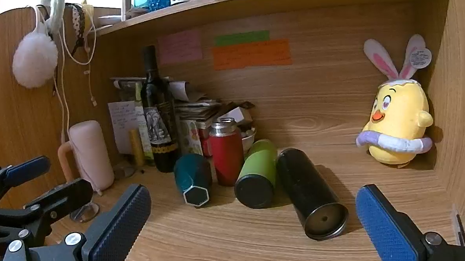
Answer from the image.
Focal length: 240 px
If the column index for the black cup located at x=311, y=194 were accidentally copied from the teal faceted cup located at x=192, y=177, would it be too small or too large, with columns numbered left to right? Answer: Too small.
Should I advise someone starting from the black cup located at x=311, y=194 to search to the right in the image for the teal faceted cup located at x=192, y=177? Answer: No.
